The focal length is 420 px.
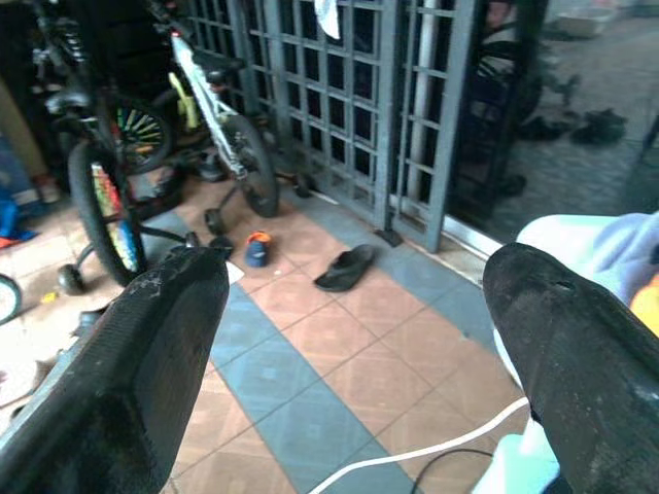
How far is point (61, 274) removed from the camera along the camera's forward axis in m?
1.300

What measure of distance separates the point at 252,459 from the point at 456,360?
0.539 meters

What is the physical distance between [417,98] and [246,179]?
2.205ft

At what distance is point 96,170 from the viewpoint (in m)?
1.273

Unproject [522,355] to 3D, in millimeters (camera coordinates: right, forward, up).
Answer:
(40, 88, -23)

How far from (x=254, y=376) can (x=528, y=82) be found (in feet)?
3.266

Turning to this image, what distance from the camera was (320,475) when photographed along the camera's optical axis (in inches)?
34.41

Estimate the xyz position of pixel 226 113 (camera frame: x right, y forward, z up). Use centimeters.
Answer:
(-40.0, 158.0, 49.0)

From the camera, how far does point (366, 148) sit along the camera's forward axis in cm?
141.0

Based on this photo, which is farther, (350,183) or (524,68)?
(350,183)

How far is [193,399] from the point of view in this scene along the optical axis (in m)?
0.084

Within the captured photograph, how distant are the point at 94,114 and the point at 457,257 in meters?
1.223

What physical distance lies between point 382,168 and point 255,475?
92.9cm

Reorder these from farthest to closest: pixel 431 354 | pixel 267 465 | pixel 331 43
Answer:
pixel 331 43 > pixel 431 354 > pixel 267 465

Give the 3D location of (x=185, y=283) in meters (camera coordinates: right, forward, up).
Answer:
(-0.027, 0.078, -0.007)

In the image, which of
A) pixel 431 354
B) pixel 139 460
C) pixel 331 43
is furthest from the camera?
pixel 331 43

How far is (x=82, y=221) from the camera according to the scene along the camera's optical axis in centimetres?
109.7

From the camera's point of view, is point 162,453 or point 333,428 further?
point 333,428

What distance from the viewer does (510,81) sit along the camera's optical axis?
1.052 m

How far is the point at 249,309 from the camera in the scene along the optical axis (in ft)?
4.108

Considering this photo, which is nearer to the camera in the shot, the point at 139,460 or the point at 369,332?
the point at 139,460

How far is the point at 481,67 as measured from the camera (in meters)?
1.078
